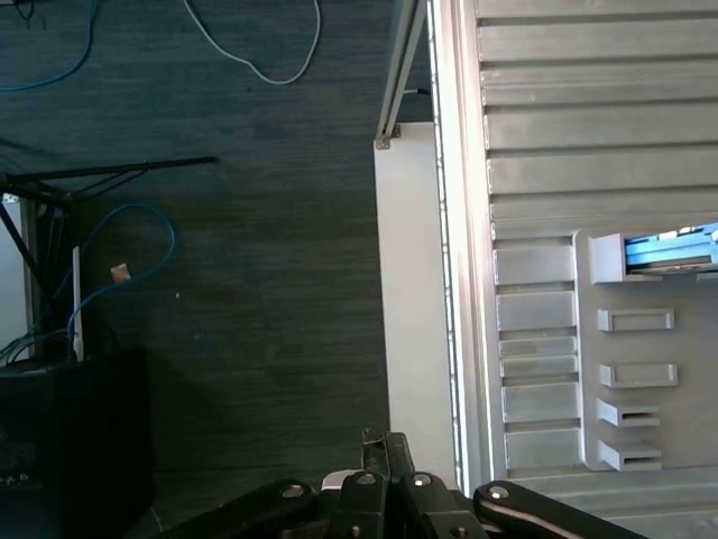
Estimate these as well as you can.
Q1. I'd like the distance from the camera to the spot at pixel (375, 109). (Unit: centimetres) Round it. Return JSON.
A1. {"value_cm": 125}

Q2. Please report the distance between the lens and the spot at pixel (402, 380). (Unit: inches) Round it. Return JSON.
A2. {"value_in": 43}

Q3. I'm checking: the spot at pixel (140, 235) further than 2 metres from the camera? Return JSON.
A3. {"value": false}

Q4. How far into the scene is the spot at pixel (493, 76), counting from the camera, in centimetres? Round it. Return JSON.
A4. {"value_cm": 39}

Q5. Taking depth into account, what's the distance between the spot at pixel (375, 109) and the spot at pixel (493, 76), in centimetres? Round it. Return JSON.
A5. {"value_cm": 91}

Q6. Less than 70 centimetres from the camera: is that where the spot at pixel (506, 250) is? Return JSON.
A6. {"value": true}

